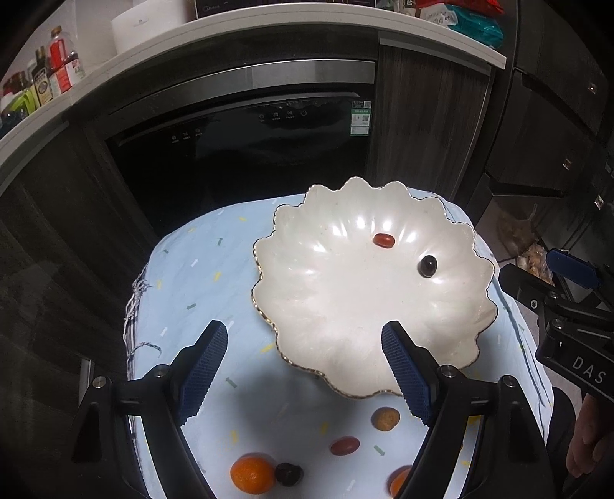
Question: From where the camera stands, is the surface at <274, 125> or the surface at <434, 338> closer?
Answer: the surface at <434, 338>

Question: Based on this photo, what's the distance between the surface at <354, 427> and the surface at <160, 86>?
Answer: around 59.3 cm

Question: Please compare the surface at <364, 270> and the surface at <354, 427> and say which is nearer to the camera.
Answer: the surface at <354, 427>

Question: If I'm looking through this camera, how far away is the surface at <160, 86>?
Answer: around 28.9 cm

